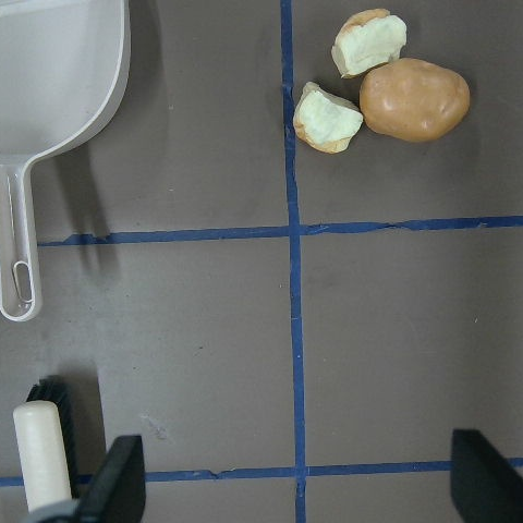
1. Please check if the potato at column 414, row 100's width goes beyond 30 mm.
Yes.
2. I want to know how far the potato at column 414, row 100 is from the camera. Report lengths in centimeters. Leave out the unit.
42.8
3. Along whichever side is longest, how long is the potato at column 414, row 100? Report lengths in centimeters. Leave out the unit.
9.2
